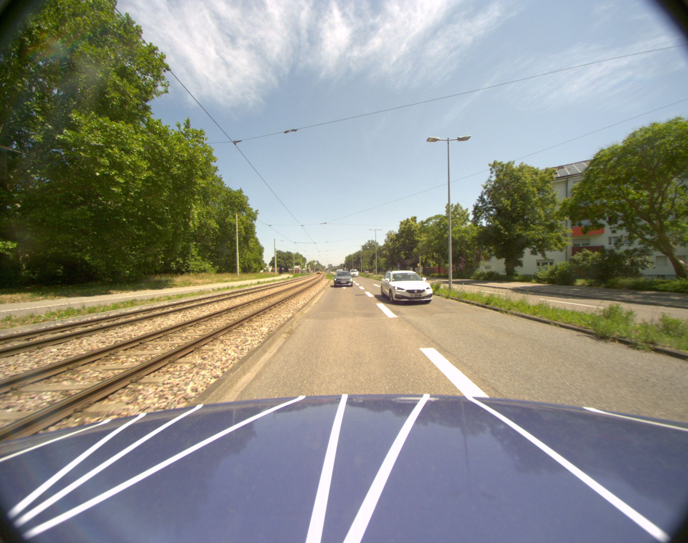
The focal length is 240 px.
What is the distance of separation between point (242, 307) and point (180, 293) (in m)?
8.03

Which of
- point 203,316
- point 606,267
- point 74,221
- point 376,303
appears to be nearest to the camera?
point 203,316

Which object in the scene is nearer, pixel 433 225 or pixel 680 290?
pixel 680 290

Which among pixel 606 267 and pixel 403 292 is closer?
pixel 403 292

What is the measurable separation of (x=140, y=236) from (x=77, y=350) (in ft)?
50.1

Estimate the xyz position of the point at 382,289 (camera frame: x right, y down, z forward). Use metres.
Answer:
(2.02, 0.82, 13.06)

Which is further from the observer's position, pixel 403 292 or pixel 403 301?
pixel 403 292

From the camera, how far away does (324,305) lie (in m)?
11.5

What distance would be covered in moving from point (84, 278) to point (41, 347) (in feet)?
113

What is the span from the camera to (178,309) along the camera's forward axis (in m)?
10.5

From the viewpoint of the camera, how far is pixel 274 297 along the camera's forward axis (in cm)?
1505

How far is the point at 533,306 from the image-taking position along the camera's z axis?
739cm

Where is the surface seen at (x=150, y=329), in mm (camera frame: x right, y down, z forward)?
(-5380, 1518, 6685)

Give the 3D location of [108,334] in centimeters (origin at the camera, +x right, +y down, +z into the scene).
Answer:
(-586, 149, 599)

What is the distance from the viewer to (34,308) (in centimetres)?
956

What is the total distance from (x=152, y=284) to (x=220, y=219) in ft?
78.4

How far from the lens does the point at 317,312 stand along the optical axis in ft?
31.5

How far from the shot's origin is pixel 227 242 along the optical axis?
43.4 metres

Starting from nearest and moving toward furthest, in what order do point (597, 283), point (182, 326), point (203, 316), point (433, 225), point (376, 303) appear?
point (182, 326) < point (203, 316) < point (376, 303) < point (597, 283) < point (433, 225)

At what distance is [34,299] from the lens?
439 inches

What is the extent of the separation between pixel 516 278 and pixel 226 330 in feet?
89.9

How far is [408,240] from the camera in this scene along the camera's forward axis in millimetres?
70260

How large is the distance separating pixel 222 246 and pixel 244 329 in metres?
40.3
